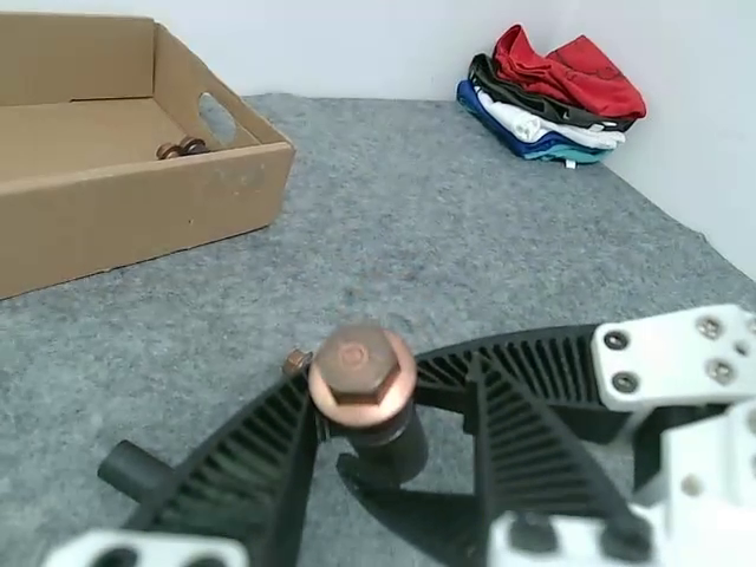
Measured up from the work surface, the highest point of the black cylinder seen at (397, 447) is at 14.8 centimetres.
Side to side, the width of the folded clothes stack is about 19.7 centimetres.
